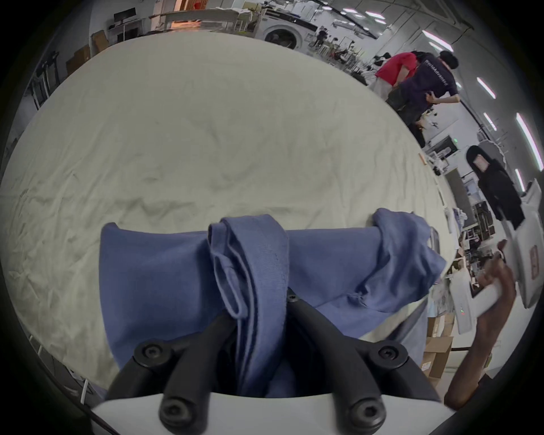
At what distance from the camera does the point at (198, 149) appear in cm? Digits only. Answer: 14.7
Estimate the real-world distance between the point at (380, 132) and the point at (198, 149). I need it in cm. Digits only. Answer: 50.3
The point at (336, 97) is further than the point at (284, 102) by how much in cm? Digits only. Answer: 10.8
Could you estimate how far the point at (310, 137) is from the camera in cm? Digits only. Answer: 21.8
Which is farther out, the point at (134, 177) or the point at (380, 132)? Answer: point at (380, 132)
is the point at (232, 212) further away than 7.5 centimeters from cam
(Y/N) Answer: Y
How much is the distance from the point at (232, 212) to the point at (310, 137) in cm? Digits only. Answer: 16.9
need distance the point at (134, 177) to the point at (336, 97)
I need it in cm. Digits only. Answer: 48.1
